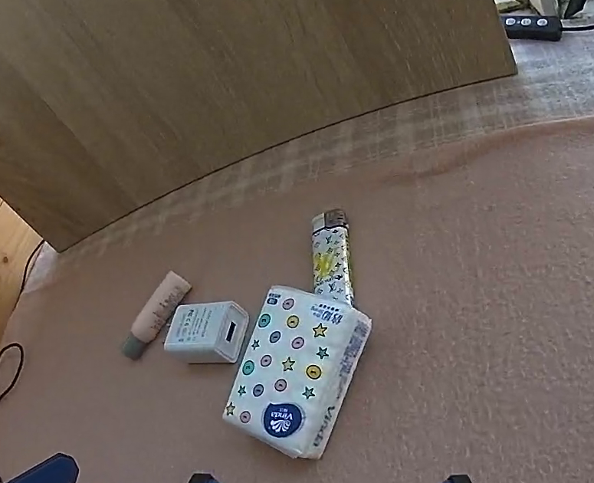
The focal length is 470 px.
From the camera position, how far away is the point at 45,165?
1.540 feet

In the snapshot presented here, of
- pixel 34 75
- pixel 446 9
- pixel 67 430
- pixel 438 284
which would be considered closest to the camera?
pixel 438 284

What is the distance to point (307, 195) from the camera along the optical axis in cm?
34.4

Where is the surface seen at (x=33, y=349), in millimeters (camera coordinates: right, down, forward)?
(-302, 104, 470)

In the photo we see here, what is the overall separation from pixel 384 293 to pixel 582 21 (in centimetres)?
30.1

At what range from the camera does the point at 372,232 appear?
28.6cm

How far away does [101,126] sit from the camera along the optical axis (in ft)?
1.395

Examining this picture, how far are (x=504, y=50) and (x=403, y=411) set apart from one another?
0.866 ft

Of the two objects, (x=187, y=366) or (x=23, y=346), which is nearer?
(x=187, y=366)

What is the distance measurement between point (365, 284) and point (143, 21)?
275mm

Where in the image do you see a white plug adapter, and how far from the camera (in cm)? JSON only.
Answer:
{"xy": [208, 331], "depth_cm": 27.8}

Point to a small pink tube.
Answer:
[159, 323]

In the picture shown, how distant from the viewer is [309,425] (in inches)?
7.99

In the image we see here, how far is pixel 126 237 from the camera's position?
1.559 ft

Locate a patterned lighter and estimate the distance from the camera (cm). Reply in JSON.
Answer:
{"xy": [330, 254], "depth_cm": 27.8}

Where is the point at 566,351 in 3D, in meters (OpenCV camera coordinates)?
(0.119, 0.043, 0.181)

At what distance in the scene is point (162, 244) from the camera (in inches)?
16.58

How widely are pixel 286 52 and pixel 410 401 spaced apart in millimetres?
270

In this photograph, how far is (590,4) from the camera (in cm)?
32.3

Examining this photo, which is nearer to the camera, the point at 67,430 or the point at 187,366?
the point at 187,366

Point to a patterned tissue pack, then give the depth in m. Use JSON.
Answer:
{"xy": [300, 372], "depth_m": 0.213}
